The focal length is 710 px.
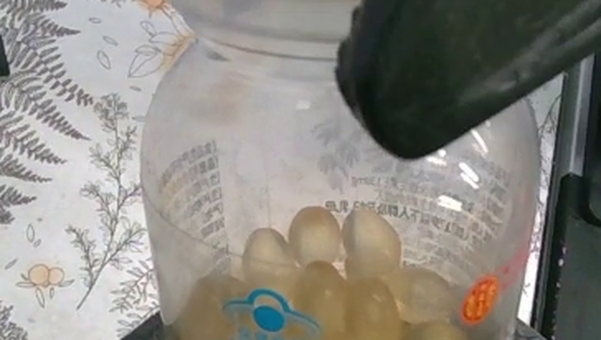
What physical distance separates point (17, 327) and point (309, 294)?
30.5 centimetres

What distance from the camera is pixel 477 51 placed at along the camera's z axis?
2.42 inches

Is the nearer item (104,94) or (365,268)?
(365,268)

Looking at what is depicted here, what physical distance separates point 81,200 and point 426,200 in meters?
0.328

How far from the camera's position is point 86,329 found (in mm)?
349

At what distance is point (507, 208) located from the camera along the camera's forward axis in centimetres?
7.8

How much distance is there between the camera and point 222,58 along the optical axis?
7.6cm

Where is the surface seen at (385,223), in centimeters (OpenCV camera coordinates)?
(0.9, 0.6, 7.3)

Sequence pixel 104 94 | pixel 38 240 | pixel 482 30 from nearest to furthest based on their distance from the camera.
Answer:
pixel 482 30 → pixel 38 240 → pixel 104 94

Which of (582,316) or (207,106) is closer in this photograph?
(207,106)

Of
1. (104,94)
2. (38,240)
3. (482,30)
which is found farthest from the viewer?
(104,94)

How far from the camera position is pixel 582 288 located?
0.436 metres

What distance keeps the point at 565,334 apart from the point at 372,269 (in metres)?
0.389

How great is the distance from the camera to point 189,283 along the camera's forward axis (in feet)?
0.269

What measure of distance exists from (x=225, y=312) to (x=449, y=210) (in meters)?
0.028

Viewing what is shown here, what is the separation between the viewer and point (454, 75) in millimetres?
62

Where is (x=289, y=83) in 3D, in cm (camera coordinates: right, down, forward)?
(-0.1, -0.9, 7.3)

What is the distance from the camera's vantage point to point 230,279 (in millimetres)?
78

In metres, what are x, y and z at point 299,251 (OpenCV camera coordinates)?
(0.000, 0.009, 0.075)

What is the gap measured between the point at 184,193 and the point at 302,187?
0.014 m

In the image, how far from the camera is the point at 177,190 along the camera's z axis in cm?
8.0

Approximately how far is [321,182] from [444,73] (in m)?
0.018
